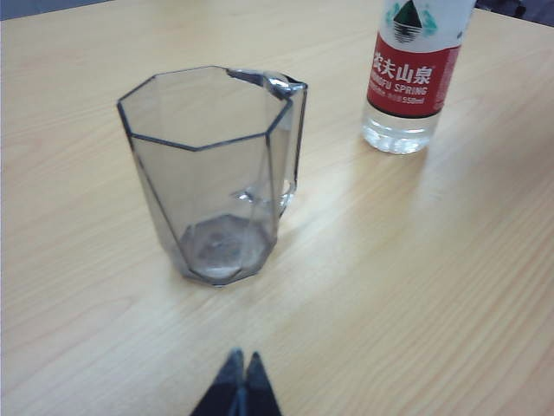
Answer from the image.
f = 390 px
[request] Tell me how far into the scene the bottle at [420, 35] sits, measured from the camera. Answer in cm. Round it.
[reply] 28 cm
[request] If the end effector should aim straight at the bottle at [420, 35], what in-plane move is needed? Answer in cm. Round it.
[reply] 10 cm right / 5 cm up
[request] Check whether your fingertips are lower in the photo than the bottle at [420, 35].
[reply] yes
